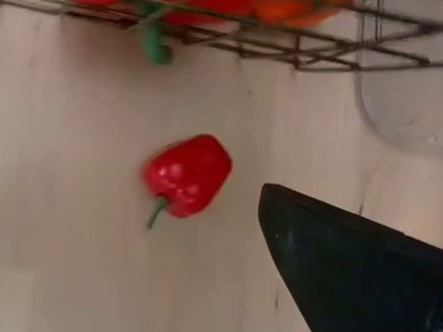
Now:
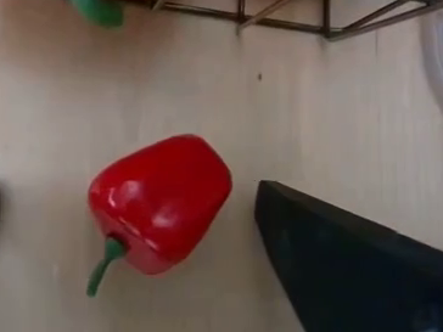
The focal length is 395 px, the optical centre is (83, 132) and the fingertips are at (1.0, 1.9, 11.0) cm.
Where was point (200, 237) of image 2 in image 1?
[212, 197]
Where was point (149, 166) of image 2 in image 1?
[186, 154]
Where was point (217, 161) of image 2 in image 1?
[224, 151]
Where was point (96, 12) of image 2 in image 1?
[158, 59]
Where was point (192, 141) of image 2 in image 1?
[210, 139]
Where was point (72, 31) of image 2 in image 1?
[128, 54]
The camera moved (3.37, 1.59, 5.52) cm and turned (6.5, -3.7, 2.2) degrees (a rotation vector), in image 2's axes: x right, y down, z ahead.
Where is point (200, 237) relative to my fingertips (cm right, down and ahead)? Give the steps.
In image 1: (212, 197)
Lens distortion: small
Corrected for the turn = (212, 197) rotated by (-6.5, 3.7, -2.2) degrees = (248, 240)
Parallax in x = 248 - 200 = 48 px
Pixels from centre = 248 - 83 = 165 px
Depth = (focal length × move right - pixels from centre × move ahead) / parallax = (395 × 3.37 - 165 × 5.52) / 48 = (1331.15 - 910.8) / 48 = 420.35 / 48 = 8.8 cm
Right of the camera = (x - centre x) × depth / focal length = (200 - 83) × 8.8 / 395 = 2.6 cm
Down from the camera = (y - centre y) × depth / focal length = (237 - 132) × 8.8 / 395 = 2.3 cm
Offset = (right, down, depth) - fingertips = (2.6, 2.3, 8.8) - (1.0, 1.9, 11.0) = (1.6, 0.4, -2.2) cm
Is that point where the fingertips would close? yes
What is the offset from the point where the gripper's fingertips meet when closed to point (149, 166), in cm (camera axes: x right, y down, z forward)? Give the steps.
In image 1: (186, 154)
Lens distortion: small
Corrected for the turn = (186, 154) rotated by (-6.5, 3.7, -2.2) degrees = (217, 196)
Parallax in x = 217 - 149 = 68 px
Pixels from centre = 217 - 83 = 134 px
Depth = (focal length × move right - pixels from centre × move ahead) / parallax = (395 × 3.37 - 134 × 5.52) / 68 = (1331.15 - 739.68) / 68 = 591.47 / 68 = 8.7 cm
Right of the camera = (x - centre x) × depth / focal length = (149 - 83) × 8.7 / 395 = 1.5 cm
Down from the camera = (y - centre y) × depth / focal length = (166 - 132) × 8.7 / 395 = 0.7 cm
Offset = (right, down, depth) - fingertips = (1.5, 0.7, 8.7) - (1.0, 1.9, 11.0) = (0.5, -1.2, -2.3) cm
Is that point where the fingertips would close? no
